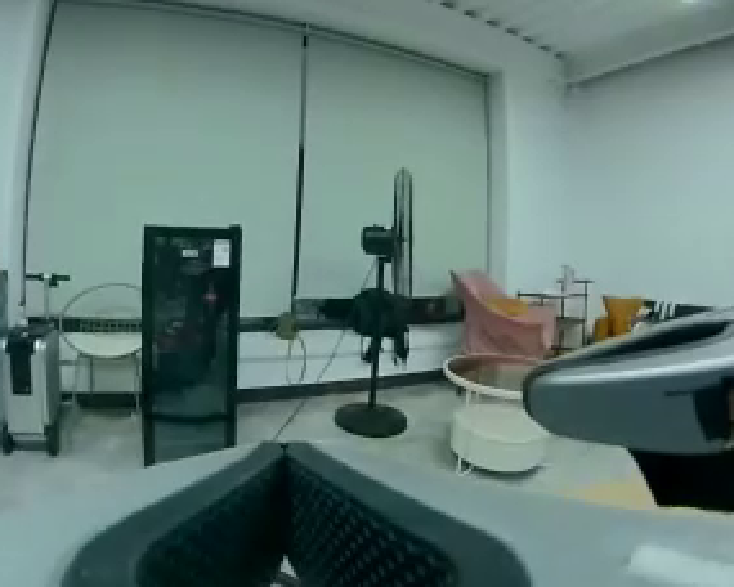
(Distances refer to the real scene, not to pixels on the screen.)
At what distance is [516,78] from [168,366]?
3694 mm

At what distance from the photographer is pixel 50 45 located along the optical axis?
5.429ft

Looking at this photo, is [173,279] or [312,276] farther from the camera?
[312,276]

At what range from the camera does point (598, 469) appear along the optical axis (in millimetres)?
1819

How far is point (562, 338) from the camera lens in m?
3.74

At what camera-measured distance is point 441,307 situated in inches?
135.61

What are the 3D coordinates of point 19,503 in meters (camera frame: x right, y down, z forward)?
(-1.253, 0.856, 1.024)

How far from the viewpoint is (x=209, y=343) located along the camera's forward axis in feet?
4.86

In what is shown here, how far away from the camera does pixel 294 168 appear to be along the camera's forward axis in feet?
8.61

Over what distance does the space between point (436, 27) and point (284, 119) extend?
1507 millimetres

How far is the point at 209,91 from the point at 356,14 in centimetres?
123.8

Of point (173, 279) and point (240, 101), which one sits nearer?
point (173, 279)

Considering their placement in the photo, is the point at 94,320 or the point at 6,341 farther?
the point at 94,320

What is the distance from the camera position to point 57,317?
6.285 feet

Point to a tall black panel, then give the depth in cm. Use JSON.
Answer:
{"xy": [191, 338], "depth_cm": 144.2}

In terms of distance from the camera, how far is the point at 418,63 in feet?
9.93

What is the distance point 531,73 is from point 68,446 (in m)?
4.60

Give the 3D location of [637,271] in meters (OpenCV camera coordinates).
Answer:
(2.465, -0.150, 3.325)
